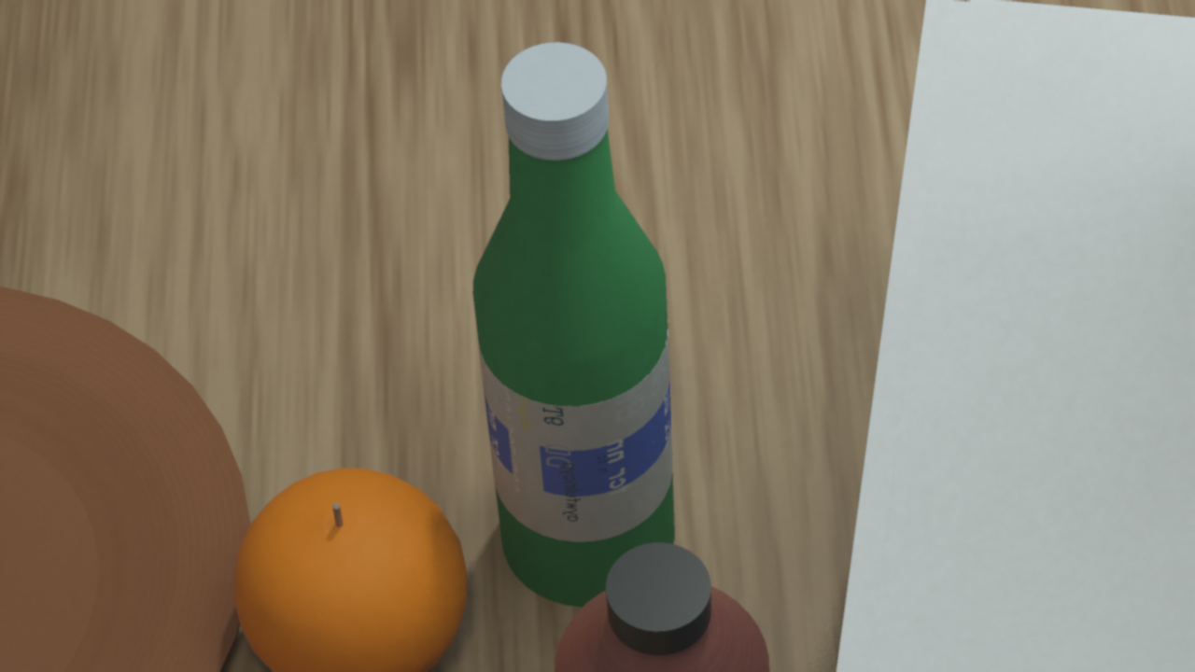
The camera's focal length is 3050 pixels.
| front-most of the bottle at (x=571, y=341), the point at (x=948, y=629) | point at (x=948, y=629) |
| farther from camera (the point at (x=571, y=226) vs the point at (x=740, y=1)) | point at (x=740, y=1) |
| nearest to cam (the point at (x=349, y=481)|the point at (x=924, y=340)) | point at (x=924, y=340) |
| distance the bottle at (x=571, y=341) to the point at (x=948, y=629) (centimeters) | 19.9 |
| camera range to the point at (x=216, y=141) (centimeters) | 116.8 |
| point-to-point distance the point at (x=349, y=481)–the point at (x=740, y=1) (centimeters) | 31.1 |
